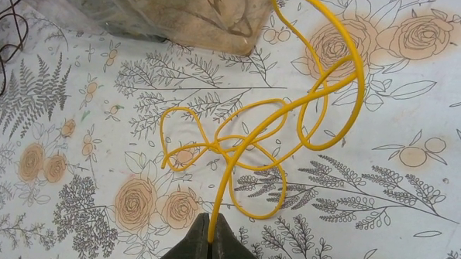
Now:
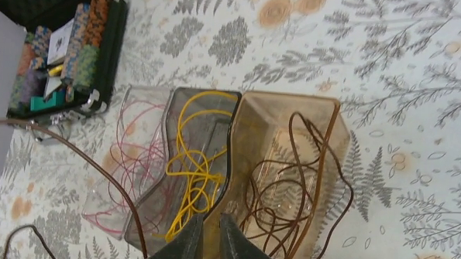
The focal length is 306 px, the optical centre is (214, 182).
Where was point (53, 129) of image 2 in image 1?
out of view
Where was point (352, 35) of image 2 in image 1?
out of view
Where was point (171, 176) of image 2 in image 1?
out of view
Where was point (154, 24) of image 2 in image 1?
out of view
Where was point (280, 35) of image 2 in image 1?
out of view
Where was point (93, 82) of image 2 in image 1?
out of view
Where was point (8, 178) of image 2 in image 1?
out of view
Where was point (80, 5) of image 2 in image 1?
out of view
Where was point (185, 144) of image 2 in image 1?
out of view
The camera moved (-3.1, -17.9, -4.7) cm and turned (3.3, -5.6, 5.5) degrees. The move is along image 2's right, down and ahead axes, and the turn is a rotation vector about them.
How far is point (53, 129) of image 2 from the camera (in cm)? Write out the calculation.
Match in image 1: out of view, so can't triangulate
Depth ~ 55.9 cm
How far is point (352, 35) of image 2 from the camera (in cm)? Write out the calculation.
Match in image 1: out of view, so can't triangulate
Depth ~ 27.9 cm
